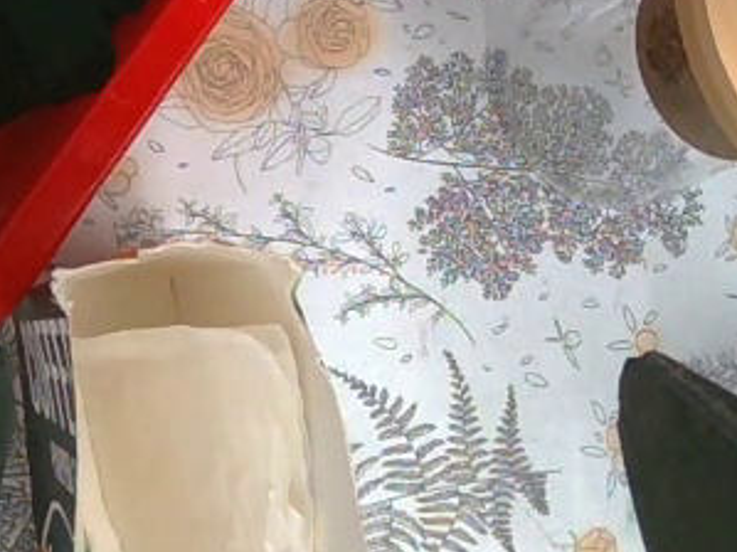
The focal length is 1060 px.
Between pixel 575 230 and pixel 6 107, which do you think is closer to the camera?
pixel 6 107

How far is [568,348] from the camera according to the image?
1.298 feet

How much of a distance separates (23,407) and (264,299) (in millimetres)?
126

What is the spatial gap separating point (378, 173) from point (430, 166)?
0.020m

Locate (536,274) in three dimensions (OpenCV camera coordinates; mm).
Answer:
(61, -1, 392)

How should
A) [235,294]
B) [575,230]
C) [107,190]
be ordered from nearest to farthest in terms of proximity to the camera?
[235,294] → [107,190] → [575,230]

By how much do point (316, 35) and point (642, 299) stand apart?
0.517 feet

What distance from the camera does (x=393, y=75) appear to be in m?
0.375

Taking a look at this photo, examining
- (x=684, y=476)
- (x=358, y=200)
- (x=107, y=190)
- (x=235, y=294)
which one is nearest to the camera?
(x=684, y=476)

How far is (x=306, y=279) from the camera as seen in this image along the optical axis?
1.194 ft

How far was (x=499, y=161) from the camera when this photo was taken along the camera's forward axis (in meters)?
0.388

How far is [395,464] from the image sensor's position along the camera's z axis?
37.2 cm

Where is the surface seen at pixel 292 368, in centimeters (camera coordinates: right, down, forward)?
(-1.7, 2.0, 23.3)

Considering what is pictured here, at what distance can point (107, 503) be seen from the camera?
228 mm

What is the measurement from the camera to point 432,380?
1.241 ft

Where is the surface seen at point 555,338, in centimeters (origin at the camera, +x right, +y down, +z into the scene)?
(6.8, 2.3, 39.4)

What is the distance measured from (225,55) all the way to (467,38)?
9.0 centimetres

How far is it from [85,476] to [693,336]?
0.270 metres

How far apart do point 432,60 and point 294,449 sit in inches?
7.26

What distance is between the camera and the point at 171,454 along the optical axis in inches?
8.86

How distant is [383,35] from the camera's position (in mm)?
374

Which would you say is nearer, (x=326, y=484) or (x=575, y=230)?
(x=326, y=484)

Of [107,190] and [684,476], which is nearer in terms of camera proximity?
[684,476]
